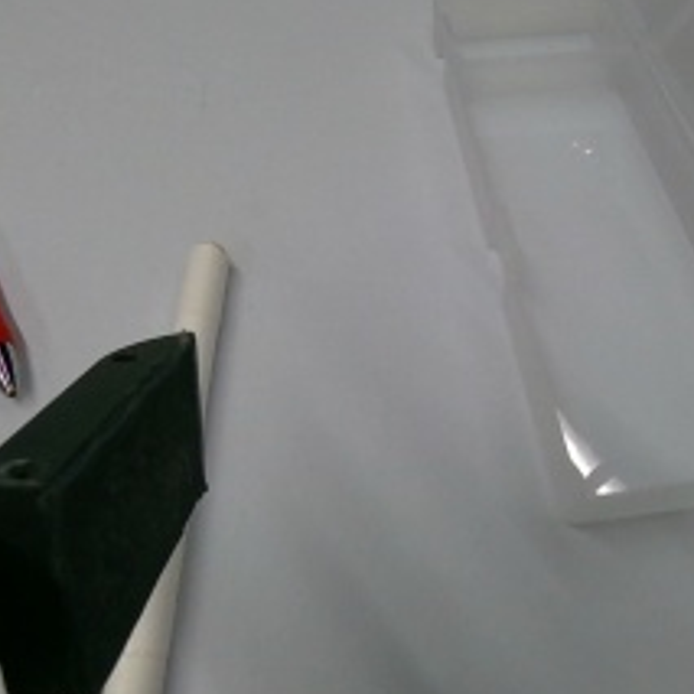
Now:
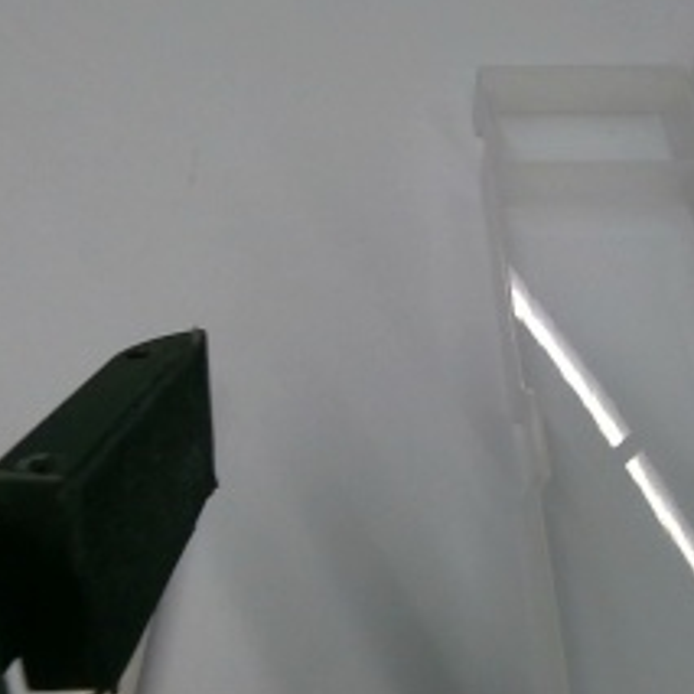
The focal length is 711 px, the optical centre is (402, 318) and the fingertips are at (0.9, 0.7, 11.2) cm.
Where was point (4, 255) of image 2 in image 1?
[52, 167]
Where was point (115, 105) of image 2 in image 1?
[131, 57]
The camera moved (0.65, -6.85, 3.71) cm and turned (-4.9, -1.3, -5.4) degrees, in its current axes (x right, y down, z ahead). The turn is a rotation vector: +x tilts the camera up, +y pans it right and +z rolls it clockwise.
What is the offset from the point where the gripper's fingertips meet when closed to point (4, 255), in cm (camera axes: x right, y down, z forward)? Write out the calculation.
Same point in image 1: (52, 167)
Lens distortion: small
Without the rotation = (52, 167) rotated by (4.9, 1.3, 5.4) degrees = (82, 72)
Parallax in y = 72 − 255 = -183 px
Pixels from centre = 72 − 318 = -246 px
Depth = (focal length × move down − pixels from centre × move ahead) / parallax = (711 × (-6.85) − (-246) × 3.71) / (-183) = (-4870.35 − (-912.66)) / (-183) = -3957.69 / (-183) = 21.6 cm
Right of the camera = (x − centre x) × depth / focal length = (4 − 402) × 21.6 / 711 = -12.1 cm
Down from the camera = (y − centre y) × depth / focal length = (255 − 318) × 21.6 / 711 = -1.9 cm
Offset = (right, down, depth) − fingertips = (-12.1, -1.9, 21.6) − (0.9, 0.7, 11.2) = (-13.0, -2.6, 10.4) cm
If I closed now, would that point be between the fingertips? no
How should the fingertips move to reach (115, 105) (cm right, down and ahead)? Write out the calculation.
Same point in image 1: (131, 57)
Lens distortion: small
Without the rotation = (131, 57) rotated by (4.9, 1.3, 5.4) degrees = (169, -37)
Parallax in y = -37 − 105 = -142 px
Pixels from centre = -37 − 318 = -355 px
Depth = (focal length × move down − pixels from centre × move ahead) / parallax = (711 × (-6.85) − (-355) × 3.71) / (-142) = (-4870.35 − (-1317.05)) / (-142) = -3553.3 / (-142) = 25.0 cm
Right of the camera ≈ -10.2 cm
Down from the camera ≈ -7.6 cm
Offset = (right, down, depth) − fingertips = (-10.2, -7.6, 25.0) − (0.9, 0.7, 11.2) = (-11.1, -8.3, 13.8) cm
If I closed now, would that point be between the fingertips? no
